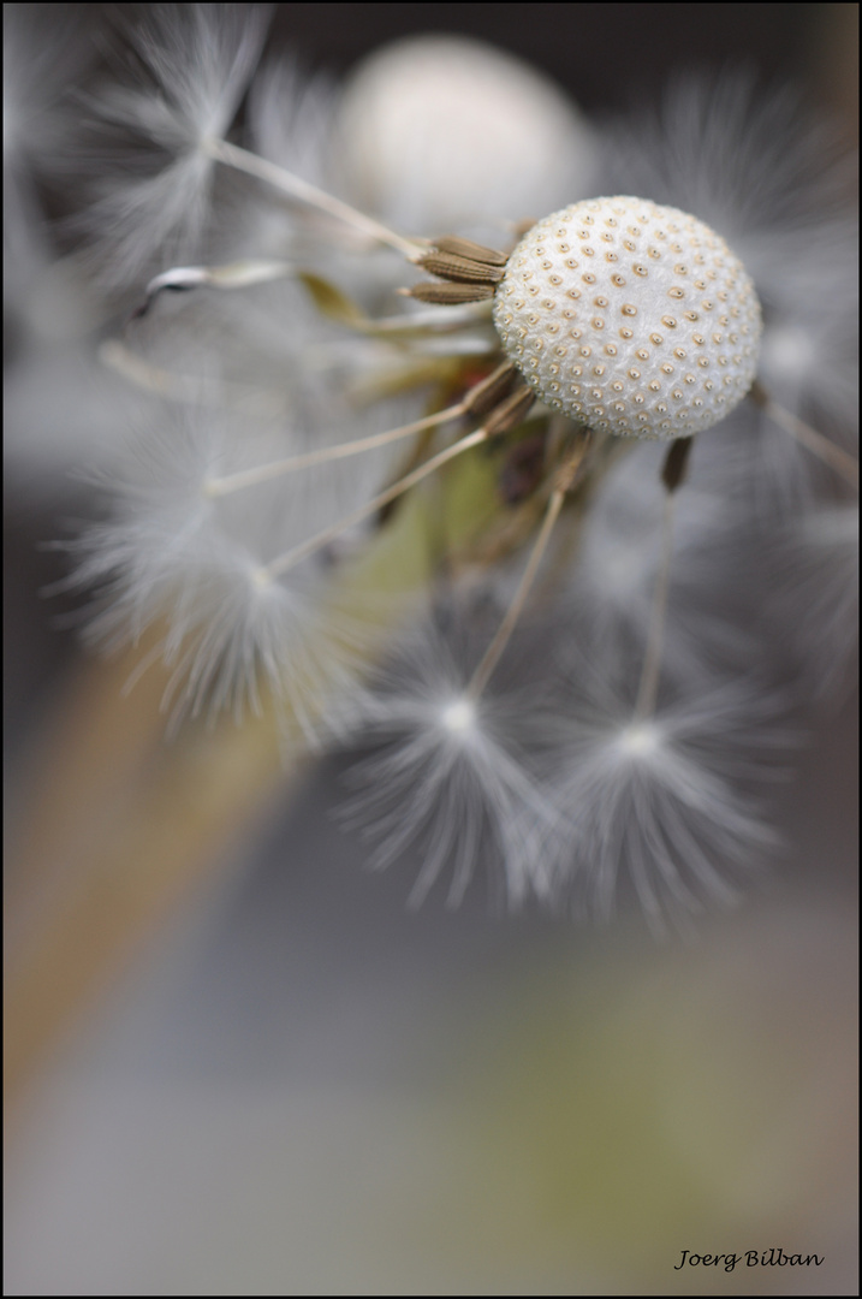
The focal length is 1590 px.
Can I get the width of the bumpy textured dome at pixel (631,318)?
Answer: 1.0 cm
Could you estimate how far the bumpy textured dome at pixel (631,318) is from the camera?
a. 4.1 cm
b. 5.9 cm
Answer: b
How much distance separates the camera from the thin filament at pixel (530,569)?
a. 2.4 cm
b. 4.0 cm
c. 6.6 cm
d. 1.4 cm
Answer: c
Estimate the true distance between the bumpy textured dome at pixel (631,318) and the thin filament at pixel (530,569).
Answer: 1.2 cm
